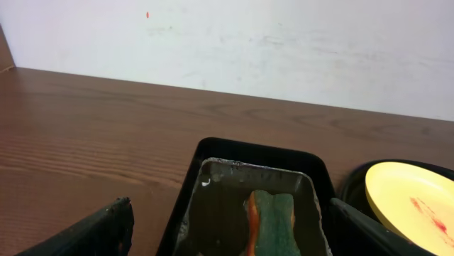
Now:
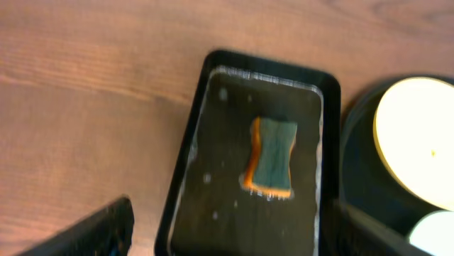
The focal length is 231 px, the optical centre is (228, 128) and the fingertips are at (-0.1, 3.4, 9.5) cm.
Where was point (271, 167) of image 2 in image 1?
[275, 238]
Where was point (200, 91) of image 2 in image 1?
[192, 174]
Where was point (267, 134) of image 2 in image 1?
[263, 203]
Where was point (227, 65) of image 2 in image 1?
[218, 157]
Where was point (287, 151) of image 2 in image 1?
[288, 220]
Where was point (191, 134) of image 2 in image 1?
[182, 210]
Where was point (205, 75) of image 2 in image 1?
[197, 162]
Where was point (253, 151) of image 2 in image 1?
[251, 224]
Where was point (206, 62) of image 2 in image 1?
[198, 149]
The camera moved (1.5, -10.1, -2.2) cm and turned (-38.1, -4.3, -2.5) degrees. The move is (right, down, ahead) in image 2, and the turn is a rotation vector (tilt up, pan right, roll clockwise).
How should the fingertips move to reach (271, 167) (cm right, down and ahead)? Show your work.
In image 1: (275, 238)
Lens distortion: small
With the camera's turn undone = (275, 238) rotated by (38.1, 4.3, 2.5) degrees = (288, 79)
Parallax in y = 79 − 167 = -88 px
Pixels from centre = 79 − 128 = -49 px
Depth = (focal length × move down − pixels from centre × move ahead) ÷ parallax = (231 × (-10.1) − (-49) × (-2.2)) ÷ (-88) = (-2333.1 − 107.8) ÷ (-88) = -2440.9 ÷ (-88) = 27.7 cm
Right of the camera = (x − centre x) × depth ÷ focal length = (271 − 228) × 27.7 ÷ 231 = 5.2 cm
Down from the camera = (y − centre y) × depth ÷ focal length = (167 − 128) × 27.7 ÷ 231 = 4.7 cm
Offset = (right, down, depth) − fingertips = (5.2, 4.7, 27.7) − (-0.1, 3.4, 9.5) = (5.3, 1.3, 18.2) cm
Is that point where the fingertips would close? no
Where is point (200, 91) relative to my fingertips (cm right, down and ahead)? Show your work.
In image 1: (192, 174)
Lens distortion: small
With the camera's turn undone = (192, 174) rotated by (38.1, 4.3, 2.5) degrees = (209, 10)
Parallax in y = 10 − 91 = -81 px
Pixels from centre = 10 − 128 = -118 px
Depth = (focal length × move down − pixels from centre × move ahead) ÷ parallax = (231 × (-10.1) − (-118) × (-2.2)) ÷ (-81) = (-2333.1 − 259.6) ÷ (-81) = -2592.7 ÷ (-81) = 32.0 cm
Right of the camera = (x − centre x) × depth ÷ focal length = (200 − 228) × 32.0 ÷ 231 = -3.9 cm
Down from the camera = (y − centre y) × depth ÷ focal length = (91 − 128) × 32.0 ÷ 231 = -5.1 cm
Offset = (right, down, depth) − fingertips = (-3.9, -5.1, 32.0) − (-0.1, 3.4, 9.5) = (-3.8, -8.5, 22.5) cm
Is that point where the fingertips would close? no
